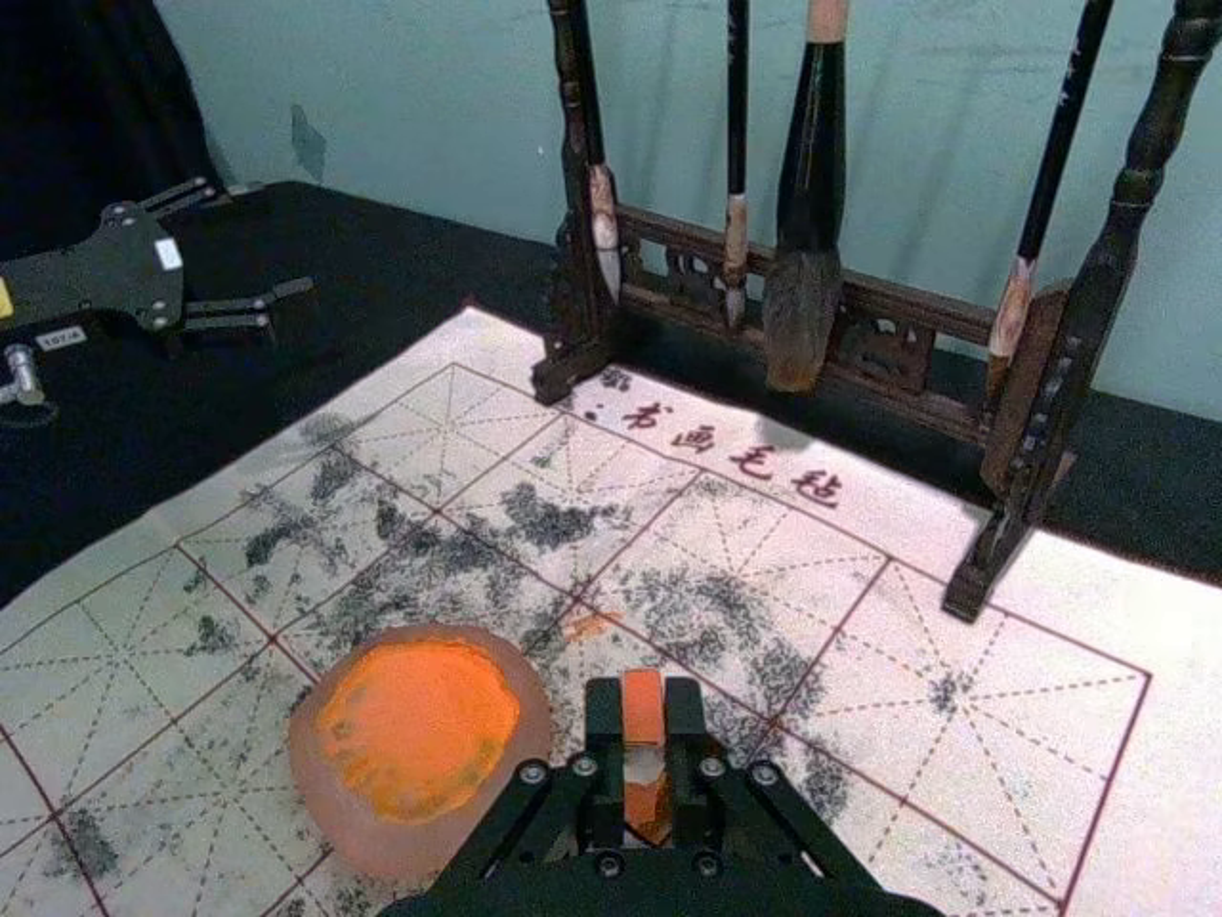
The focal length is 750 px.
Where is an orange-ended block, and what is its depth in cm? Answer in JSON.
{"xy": [642, 682], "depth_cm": 15.5}
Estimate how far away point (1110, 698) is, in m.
0.27
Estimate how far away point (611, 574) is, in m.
0.34
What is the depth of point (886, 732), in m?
0.27
